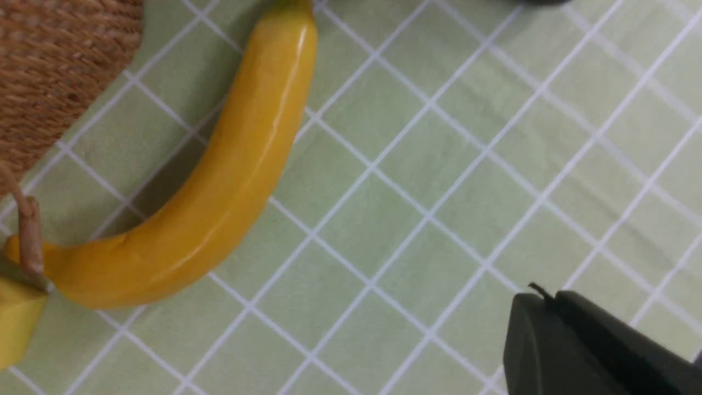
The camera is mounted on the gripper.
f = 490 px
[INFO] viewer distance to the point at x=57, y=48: 199 mm
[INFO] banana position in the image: x=236, y=165
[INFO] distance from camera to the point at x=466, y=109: 263 mm
